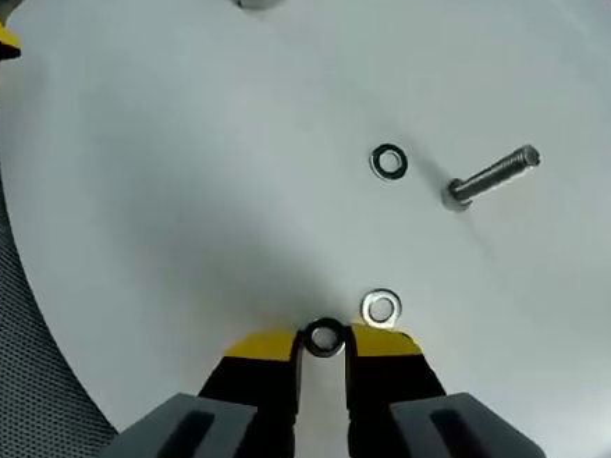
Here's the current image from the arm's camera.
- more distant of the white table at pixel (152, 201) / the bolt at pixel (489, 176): The white table
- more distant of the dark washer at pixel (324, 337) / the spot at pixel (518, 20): The spot at pixel (518, 20)
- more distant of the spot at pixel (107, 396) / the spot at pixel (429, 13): The spot at pixel (429, 13)
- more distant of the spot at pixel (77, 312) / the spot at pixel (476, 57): The spot at pixel (476, 57)
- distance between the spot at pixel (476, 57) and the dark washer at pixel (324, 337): 20.3 centimeters
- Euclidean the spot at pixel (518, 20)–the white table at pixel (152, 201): 33.2 centimeters
